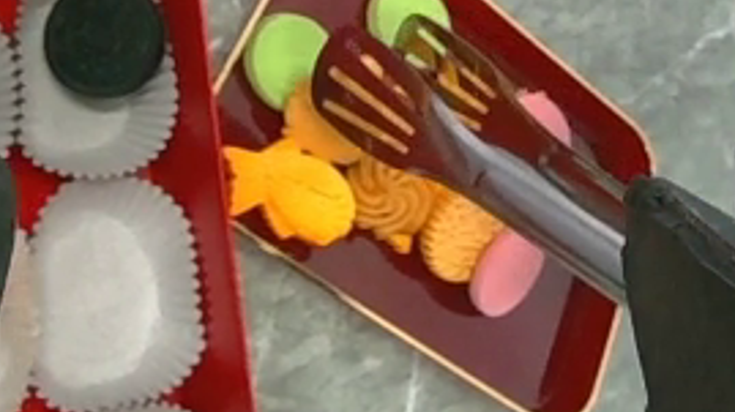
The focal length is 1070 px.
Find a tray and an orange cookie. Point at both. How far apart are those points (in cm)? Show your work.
Tray: pixel (539, 358), depth ~ 51.5 cm
Orange cookie: pixel (310, 129), depth ~ 44.6 cm
Offset across the image ~ 15.7 cm
Depth offset = 51.5 - 44.6 = 6.9 cm
Total distance = sqrt(offset across the image**2 + depth offset**2) = sqrt(15.7**2 + 6.9**2) = 17.1 cm
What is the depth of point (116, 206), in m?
0.40
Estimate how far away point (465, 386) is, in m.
0.49
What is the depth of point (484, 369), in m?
0.49
